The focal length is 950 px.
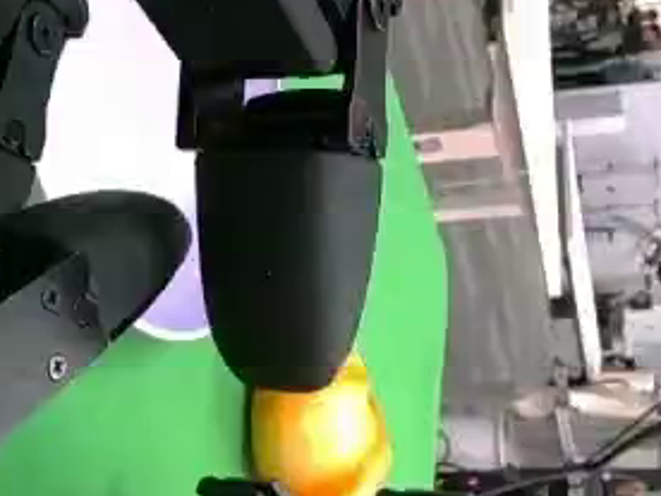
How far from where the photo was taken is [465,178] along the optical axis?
2460 millimetres

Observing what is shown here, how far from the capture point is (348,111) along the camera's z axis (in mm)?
130

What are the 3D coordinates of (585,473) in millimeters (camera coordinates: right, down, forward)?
(686, 606, 2695)

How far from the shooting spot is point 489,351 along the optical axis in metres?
4.441

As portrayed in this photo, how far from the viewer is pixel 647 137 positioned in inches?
190.00

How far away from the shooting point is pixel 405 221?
724mm

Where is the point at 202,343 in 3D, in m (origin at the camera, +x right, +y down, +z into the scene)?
(-0.050, 0.037, 0.370)

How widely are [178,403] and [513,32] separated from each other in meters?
1.081

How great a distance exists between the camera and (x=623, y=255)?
3633 millimetres

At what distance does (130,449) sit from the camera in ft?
1.027

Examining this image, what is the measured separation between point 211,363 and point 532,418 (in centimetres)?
243.8

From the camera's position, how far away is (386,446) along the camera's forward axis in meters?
0.435

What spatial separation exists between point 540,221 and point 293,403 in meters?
1.170

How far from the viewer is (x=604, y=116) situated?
484.8 cm

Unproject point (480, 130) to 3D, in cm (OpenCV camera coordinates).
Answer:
(22.5, -18.1, 144.2)
